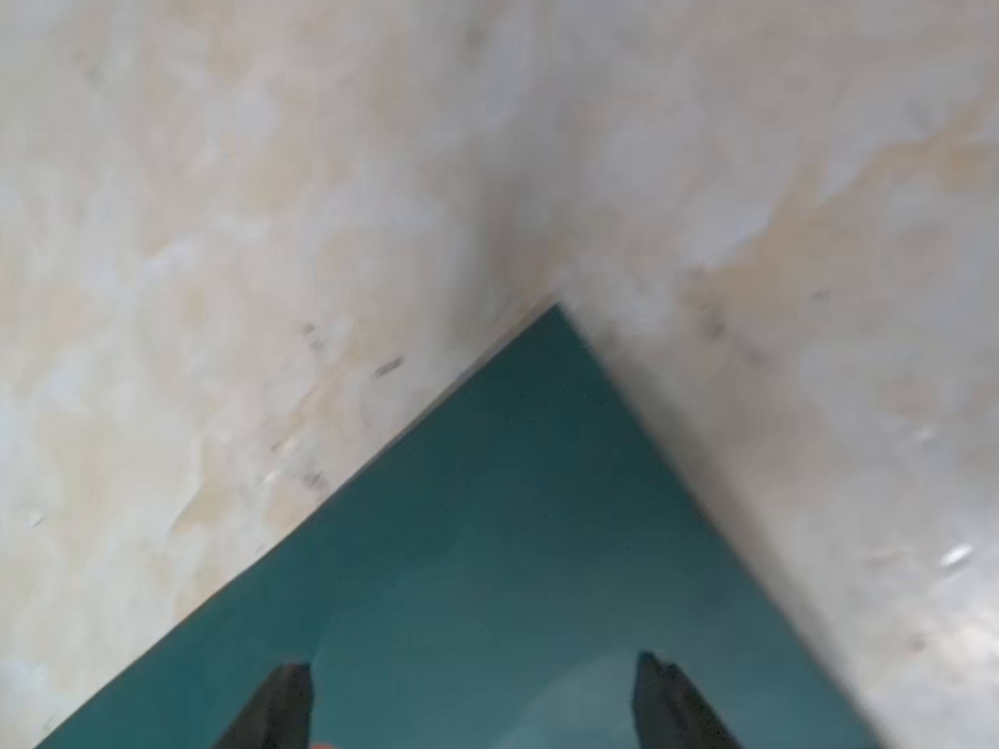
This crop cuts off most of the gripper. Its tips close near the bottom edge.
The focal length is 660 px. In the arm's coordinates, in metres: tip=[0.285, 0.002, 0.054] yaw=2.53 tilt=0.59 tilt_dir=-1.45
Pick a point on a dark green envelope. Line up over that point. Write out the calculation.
Dark green envelope: pixel (471, 592)
Going straight down, the gripper lands at: (544, 579)
Error right in the picture ≈ -0.016 m
Error up in the picture ≈ -0.005 m
Picture right, in the arm's axes = (cos(yaw), sin(yaw)) = (cos(2.53), sin(2.53)) = (-0.819, 0.574)
Picture up, in the arm's axes = (-sin(yaw), cos(yaw)) = (-0.574, -0.819)
Move = error right × picture right + error up × picture up = -0.016 × (-0.819, 0.574) + (-0.005) × (-0.574, -0.819) = (0.016, -0.005) m
Goal = tip + move = (0.285, 0.002) + (0.016, -0.005) = (0.301, -0.003) m
Distance to move = √(0.016² + (-0.005)²) = 0.017 m
Lined up before the move (within 0.02 m)? 0.017 < 0.02, so yes
